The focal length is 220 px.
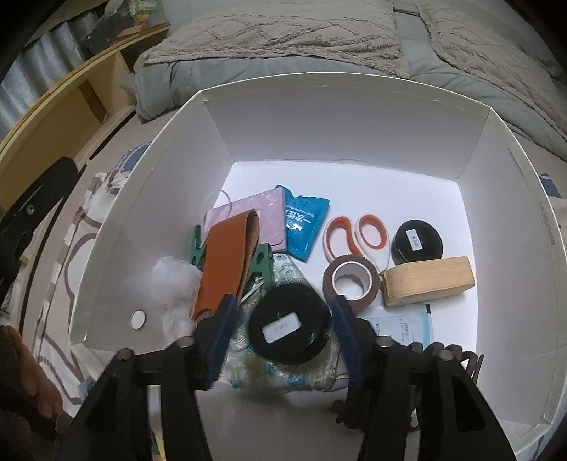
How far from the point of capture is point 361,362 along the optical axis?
6.4 cm

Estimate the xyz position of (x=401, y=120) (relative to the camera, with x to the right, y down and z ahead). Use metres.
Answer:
(0.113, -0.120, 0.166)

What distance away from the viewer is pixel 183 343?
0.231 ft

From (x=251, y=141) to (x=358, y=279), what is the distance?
19.7cm

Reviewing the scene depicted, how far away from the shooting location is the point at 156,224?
16.7cm

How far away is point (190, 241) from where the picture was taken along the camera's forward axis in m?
0.217

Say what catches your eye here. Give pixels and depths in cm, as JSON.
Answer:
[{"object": "blue packet", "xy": [303, 220], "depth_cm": 20.0}, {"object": "wooden block", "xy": [429, 279], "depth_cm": 12.9}, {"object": "white cardboard box", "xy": [170, 149], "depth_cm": 16.6}, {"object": "orange leather case", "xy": [226, 269], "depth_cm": 16.9}, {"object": "brown tape roll", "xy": [350, 279], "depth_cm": 16.2}]

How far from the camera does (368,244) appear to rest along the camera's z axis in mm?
185

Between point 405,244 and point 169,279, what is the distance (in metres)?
0.197

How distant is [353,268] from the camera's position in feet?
0.506

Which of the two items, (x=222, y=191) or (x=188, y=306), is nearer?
(x=188, y=306)

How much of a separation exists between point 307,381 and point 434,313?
122 mm

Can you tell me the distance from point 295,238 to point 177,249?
0.115 m

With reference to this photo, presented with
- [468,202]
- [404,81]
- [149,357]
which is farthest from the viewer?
[468,202]

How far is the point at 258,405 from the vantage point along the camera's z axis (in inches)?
5.56

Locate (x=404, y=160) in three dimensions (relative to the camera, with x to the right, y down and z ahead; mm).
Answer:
(136, -95, 208)

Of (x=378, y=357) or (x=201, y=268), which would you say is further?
(x=201, y=268)

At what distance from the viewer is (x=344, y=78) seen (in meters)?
0.147
